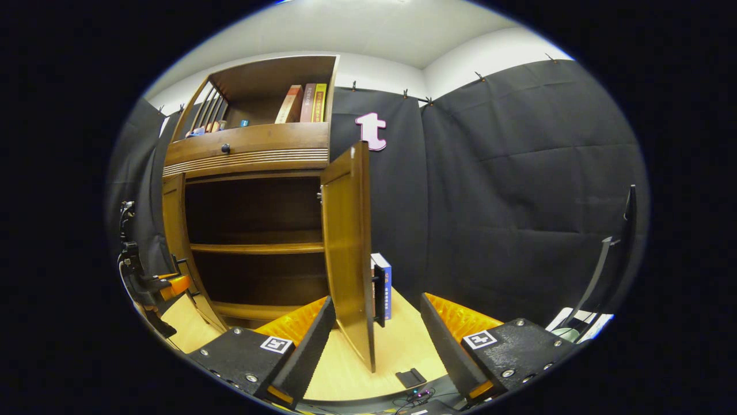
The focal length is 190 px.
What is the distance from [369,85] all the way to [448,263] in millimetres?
1782

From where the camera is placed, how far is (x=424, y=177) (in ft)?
3.93

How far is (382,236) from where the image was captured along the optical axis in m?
1.15

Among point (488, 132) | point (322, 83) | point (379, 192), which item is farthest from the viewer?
point (379, 192)

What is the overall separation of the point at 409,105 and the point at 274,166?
1.25m

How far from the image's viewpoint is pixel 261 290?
0.73 meters

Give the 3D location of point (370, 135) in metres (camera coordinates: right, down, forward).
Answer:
(0.002, -0.558, 1.087)

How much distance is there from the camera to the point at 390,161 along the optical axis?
113.8cm

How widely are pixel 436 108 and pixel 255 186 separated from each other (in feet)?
4.46

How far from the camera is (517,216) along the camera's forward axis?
648 millimetres

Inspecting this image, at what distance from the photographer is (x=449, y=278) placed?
101.9 centimetres

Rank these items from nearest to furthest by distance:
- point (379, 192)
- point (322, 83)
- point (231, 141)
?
point (231, 141) → point (322, 83) → point (379, 192)

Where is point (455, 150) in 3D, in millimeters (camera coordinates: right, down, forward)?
(536, -439, 1016)

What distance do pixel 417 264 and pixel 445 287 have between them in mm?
273

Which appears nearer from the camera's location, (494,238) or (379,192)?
(494,238)

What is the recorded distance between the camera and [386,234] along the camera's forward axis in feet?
3.78

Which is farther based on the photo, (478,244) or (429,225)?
(429,225)

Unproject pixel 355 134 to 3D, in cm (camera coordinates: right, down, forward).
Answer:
(-9.3, -55.7, 106.2)

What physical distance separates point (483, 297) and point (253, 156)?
1.22m

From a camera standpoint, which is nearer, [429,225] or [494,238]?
[494,238]

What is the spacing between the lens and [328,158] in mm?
473

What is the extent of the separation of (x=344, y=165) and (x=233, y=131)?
0.42 metres

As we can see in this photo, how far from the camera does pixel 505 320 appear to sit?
58.8 cm
